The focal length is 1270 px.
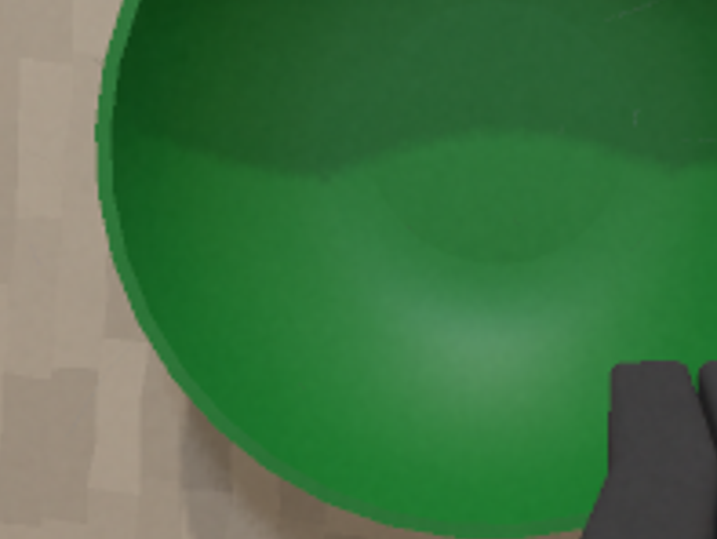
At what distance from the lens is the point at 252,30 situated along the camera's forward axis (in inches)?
10.39

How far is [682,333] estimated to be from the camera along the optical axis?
26.1cm

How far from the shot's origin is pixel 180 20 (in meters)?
0.25

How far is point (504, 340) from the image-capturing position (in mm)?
278

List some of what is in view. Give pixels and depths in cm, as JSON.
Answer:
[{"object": "bowl", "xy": [478, 136], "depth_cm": 27.4}]

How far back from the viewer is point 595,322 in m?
0.27
